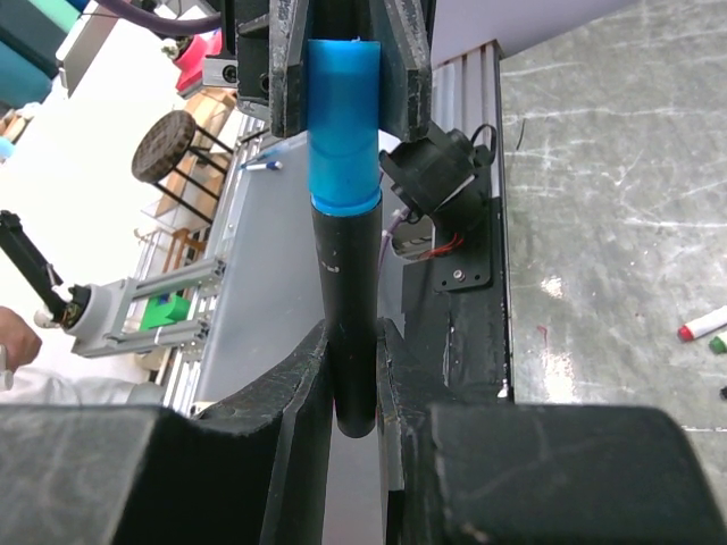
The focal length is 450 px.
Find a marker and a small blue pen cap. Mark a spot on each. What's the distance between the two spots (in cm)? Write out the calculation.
Marker: pixel (698, 328), depth ≈ 35.9 cm
Small blue pen cap: pixel (342, 67), depth ≈ 7.7 cm
Offset across the image ≈ 28.2 cm
Depth offset = 35.9 − 7.7 = 28.2 cm
Distance = √(offset across the image² + depth offset²) = √(28.2² + 28.2²) = 39.9 cm
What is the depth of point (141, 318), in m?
0.92
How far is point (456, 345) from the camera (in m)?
0.48
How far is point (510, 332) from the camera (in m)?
0.46
